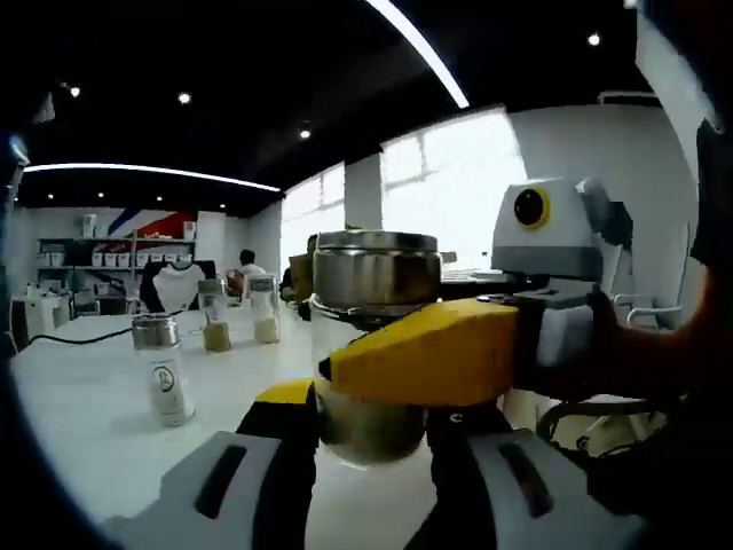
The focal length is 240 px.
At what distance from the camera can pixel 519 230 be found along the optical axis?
5.01 inches

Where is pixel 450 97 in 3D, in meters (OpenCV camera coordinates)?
(0.883, -2.032, 2.139)

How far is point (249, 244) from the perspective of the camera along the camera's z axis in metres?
4.988

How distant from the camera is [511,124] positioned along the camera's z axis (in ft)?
6.138

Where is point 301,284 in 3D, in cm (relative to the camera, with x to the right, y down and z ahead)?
(-34.3, 5.2, 110.3)

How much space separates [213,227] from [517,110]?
565.1 centimetres

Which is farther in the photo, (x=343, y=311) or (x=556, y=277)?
(x=556, y=277)

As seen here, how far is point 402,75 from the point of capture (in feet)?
6.033

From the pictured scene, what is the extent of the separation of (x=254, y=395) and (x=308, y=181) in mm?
4120

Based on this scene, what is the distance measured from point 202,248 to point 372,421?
5338mm

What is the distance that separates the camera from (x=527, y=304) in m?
0.065

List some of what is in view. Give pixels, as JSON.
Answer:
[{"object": "small labelled shaker", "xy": [162, 369]}, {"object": "white worktop", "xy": [80, 390]}]

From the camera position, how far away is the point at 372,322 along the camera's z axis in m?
0.063

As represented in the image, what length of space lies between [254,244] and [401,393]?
5644 millimetres

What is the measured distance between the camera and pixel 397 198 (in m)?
2.817

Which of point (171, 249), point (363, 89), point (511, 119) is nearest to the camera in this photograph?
point (511, 119)

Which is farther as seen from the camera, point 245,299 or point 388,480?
point 245,299

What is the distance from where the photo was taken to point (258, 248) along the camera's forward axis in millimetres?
4832
